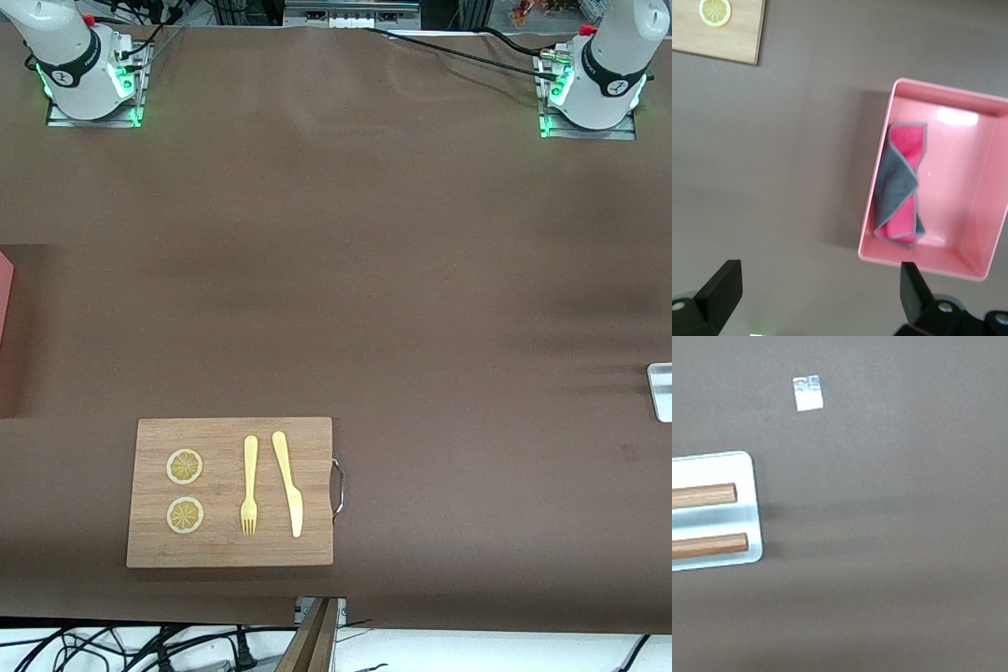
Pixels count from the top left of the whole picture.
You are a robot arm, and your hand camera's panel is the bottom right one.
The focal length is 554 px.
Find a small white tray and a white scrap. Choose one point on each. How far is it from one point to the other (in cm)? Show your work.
Small white tray: pixel (681, 521), depth: about 52.8 cm
White scrap: pixel (806, 396), depth: about 52.1 cm
Difference in the image plane: about 16.8 cm
Depth difference = 52.8 - 52.1 = 0.7 cm
Distance = sqrt(difference in the image plane^2 + depth difference^2) = sqrt(16.8^2 + 0.7^2) = 16.8 cm
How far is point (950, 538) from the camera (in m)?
0.539
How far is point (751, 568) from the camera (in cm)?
53.7
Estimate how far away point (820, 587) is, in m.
0.540
